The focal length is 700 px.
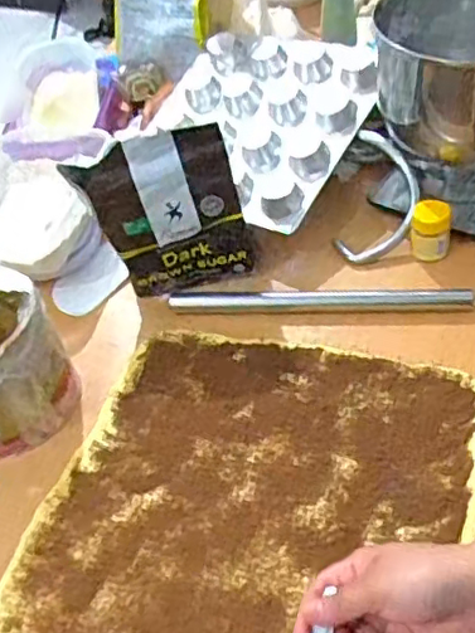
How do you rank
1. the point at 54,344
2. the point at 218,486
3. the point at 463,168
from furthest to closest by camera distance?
the point at 463,168, the point at 54,344, the point at 218,486

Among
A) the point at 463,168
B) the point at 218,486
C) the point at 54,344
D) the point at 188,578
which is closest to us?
the point at 188,578

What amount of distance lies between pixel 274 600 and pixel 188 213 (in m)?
0.409

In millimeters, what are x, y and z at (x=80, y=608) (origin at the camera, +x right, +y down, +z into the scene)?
(-134, 249, 596)

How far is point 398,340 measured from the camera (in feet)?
2.492

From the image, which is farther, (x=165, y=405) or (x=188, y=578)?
(x=165, y=405)

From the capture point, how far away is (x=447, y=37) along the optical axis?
874 millimetres

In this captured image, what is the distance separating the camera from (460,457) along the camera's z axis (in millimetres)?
637

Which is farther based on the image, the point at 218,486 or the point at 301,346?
the point at 301,346

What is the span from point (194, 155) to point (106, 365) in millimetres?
254

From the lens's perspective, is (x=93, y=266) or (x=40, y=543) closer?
(x=40, y=543)

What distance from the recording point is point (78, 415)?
764 mm

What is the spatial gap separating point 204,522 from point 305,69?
0.611 meters

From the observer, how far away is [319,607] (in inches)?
16.99

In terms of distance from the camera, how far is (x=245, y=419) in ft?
2.312

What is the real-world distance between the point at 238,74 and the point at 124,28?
0.220 m

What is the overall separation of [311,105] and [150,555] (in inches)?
23.30

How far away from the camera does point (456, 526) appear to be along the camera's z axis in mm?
591

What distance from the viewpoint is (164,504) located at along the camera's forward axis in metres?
0.653

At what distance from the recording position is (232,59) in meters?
0.994

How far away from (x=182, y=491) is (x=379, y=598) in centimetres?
28.5

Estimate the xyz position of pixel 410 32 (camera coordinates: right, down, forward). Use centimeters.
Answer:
(21.8, -35.8, 88.7)

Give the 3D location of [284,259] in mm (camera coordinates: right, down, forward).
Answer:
(56, -67, 839)
